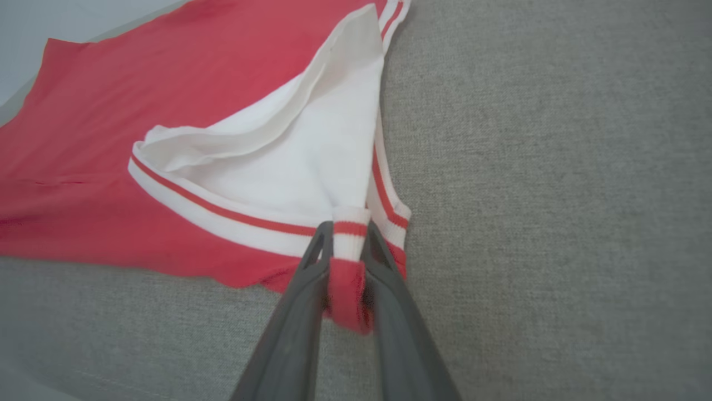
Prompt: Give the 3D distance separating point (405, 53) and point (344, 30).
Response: Around 1.5 in.

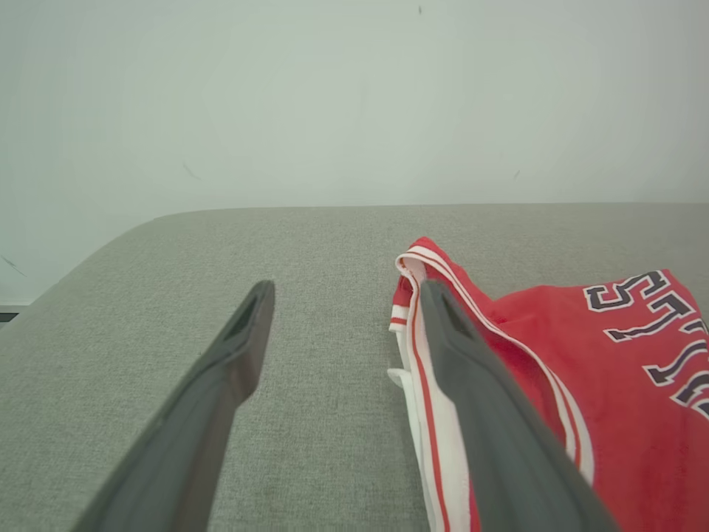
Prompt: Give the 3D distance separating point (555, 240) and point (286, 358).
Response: Around 11.7 in.

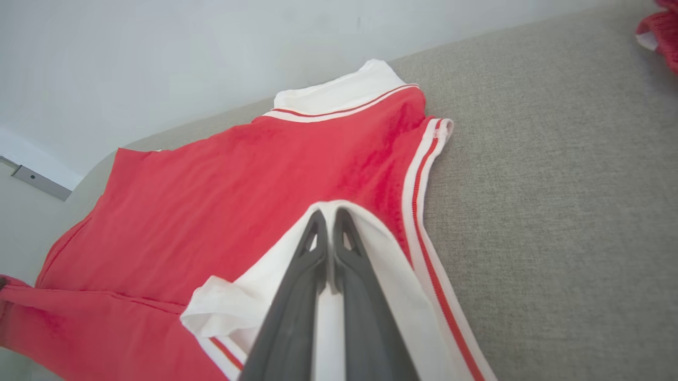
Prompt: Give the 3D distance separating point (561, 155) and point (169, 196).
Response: Around 13.4 in.

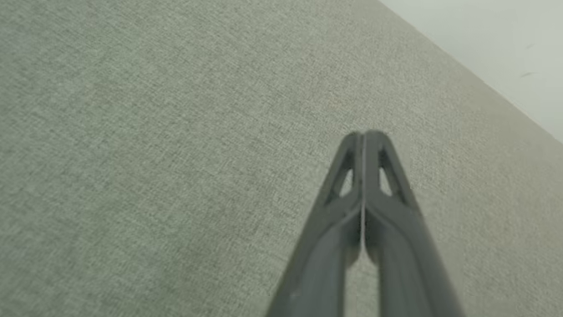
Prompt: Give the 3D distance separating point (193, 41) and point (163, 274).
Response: Around 4.9 in.

